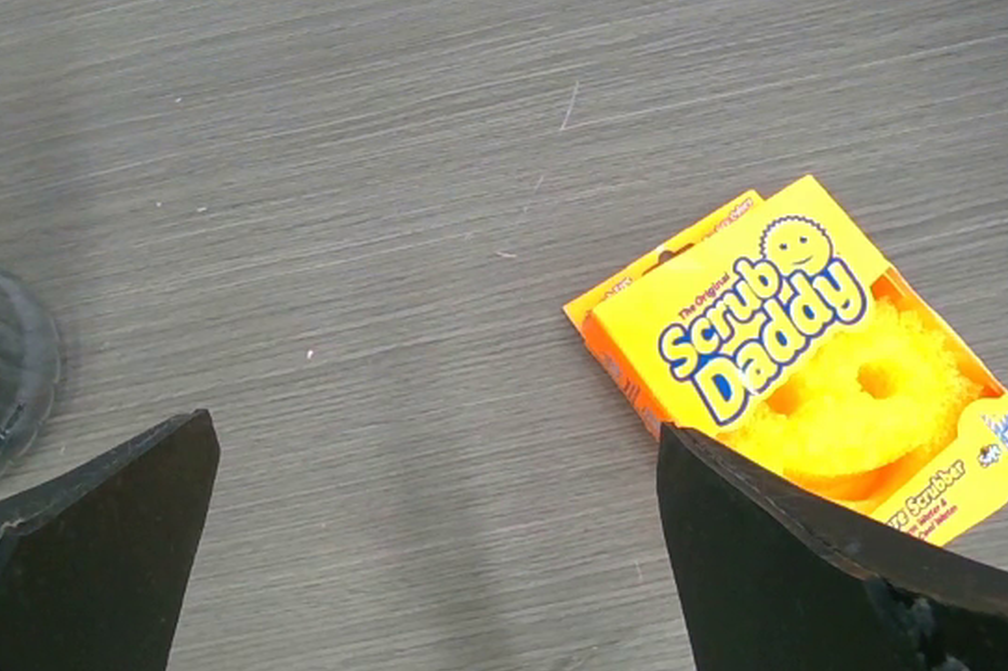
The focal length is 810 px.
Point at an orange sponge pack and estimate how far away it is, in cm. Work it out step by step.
Location: (767, 339)
Opposite edges: (672, 238), (948, 540)
Span in pixels = √((948 − 672)² + (540 − 238)²) = 409 px
Actual span ≈ 15.6 cm
Distance = focal length × actual span ÷ span in pixels = 810 × 15.6 ÷ 409 = 30.9 cm
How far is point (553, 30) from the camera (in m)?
0.391
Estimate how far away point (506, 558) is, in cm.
31.5
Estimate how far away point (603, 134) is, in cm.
37.1
